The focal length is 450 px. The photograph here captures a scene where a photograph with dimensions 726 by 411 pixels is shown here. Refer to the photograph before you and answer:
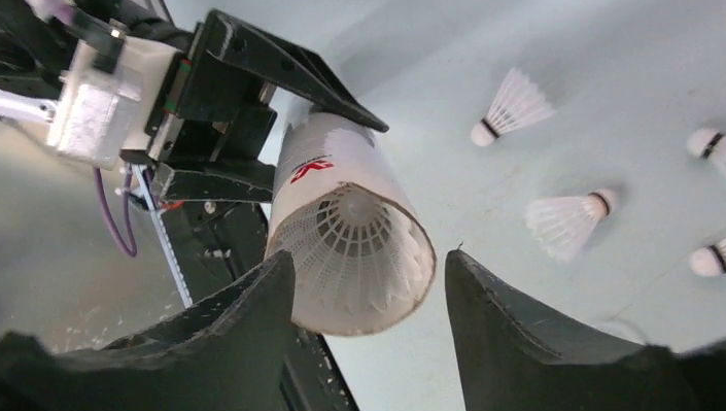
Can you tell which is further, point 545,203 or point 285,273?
point 545,203

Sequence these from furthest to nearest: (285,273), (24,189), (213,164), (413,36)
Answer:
(24,189), (413,36), (213,164), (285,273)

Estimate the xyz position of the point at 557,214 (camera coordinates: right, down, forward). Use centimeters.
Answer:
(19.6, 0.9, 44.3)

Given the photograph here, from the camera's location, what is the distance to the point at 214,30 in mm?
222

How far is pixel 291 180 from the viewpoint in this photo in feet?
0.633

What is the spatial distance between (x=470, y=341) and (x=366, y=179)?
84 millimetres

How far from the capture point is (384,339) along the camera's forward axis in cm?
46.0

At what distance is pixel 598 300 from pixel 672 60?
26.1 centimetres

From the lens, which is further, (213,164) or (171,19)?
(171,19)

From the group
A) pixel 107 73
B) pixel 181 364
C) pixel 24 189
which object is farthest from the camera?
pixel 24 189

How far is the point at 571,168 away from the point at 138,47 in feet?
1.313

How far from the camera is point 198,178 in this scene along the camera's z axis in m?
0.256

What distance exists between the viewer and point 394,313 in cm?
19.0

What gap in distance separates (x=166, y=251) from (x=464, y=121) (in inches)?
15.32

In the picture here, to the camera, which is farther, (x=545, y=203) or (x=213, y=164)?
(x=545, y=203)

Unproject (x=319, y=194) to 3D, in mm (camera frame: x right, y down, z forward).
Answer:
(-16, -4, 167)

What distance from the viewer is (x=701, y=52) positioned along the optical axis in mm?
444

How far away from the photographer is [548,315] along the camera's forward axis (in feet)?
0.289

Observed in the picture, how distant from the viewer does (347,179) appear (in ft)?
0.571

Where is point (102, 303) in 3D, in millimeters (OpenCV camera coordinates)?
(-325, 122, 554)

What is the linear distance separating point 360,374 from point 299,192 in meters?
0.333

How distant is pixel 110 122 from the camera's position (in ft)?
0.626

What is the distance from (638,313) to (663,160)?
153 millimetres
